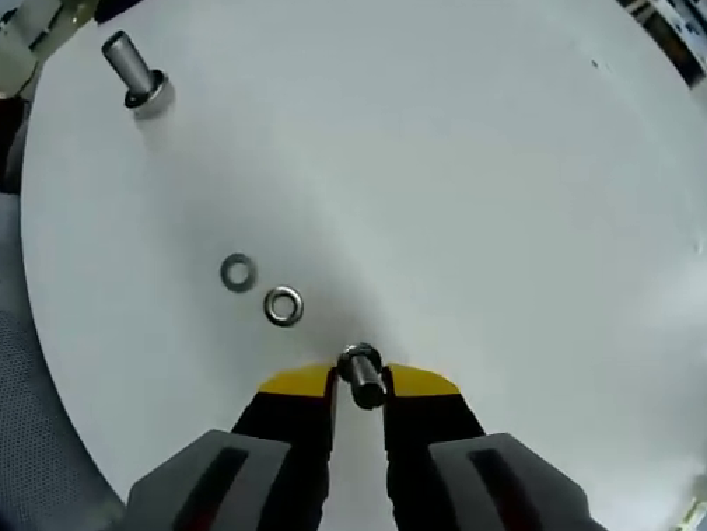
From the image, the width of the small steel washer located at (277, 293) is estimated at 1.9cm.
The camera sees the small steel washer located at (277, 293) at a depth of 13.9cm.
